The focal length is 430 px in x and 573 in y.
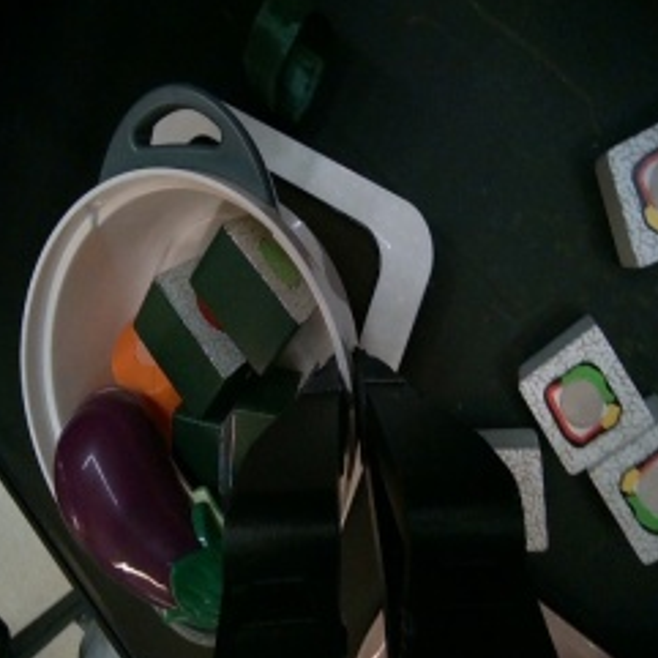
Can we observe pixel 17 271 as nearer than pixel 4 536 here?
Yes

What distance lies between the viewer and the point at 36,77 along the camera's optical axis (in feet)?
1.009

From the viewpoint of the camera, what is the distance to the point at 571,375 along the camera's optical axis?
184 millimetres

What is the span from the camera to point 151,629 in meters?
0.315

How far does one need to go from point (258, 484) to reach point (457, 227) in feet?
0.552

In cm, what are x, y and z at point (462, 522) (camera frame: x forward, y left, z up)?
(7.2, -2.3, -2.4)

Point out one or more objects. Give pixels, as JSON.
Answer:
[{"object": "purple eggplant", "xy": [121, 495]}]

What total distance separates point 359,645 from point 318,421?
0.202 meters

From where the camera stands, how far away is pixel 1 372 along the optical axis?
13.88 inches

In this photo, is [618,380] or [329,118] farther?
[329,118]

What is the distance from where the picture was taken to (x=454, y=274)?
0.218 metres

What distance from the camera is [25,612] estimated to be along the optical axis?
1.281 m

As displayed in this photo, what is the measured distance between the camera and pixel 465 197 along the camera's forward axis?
8.37 inches

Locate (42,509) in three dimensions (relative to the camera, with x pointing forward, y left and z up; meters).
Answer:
(0.349, 0.235, -0.111)

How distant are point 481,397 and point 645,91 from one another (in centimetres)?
12.4

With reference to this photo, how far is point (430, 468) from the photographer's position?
0.261 ft

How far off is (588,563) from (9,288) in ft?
1.373

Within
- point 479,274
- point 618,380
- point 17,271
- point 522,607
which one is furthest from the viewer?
point 17,271
